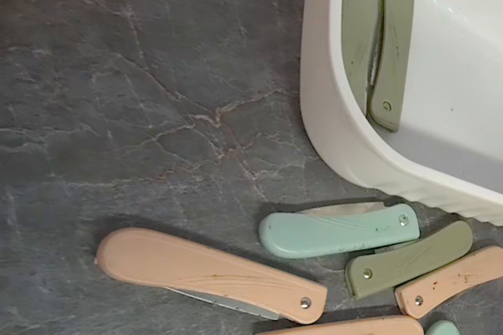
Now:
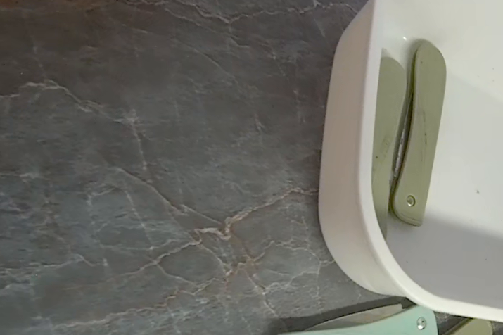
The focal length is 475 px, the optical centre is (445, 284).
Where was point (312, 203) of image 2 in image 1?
[295, 103]
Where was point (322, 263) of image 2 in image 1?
[306, 158]
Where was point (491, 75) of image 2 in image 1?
[457, 3]
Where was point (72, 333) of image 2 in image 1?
[82, 191]
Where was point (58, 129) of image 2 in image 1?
[64, 15]
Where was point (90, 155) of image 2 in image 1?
[93, 40]
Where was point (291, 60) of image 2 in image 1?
out of view
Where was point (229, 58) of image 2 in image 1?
out of view
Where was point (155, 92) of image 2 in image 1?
out of view
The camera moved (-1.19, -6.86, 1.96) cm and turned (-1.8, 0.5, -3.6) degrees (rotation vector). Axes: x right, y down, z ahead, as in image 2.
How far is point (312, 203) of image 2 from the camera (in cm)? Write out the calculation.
Same point in image 1: (295, 103)
Lens distortion: small, but non-square pixels can throw off triangulation
Estimated depth ≈ 24.0 cm
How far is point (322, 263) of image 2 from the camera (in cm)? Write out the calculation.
Same point in image 1: (306, 158)
Lens distortion: small, but non-square pixels can throw off triangulation
Estimated depth ≈ 24.2 cm
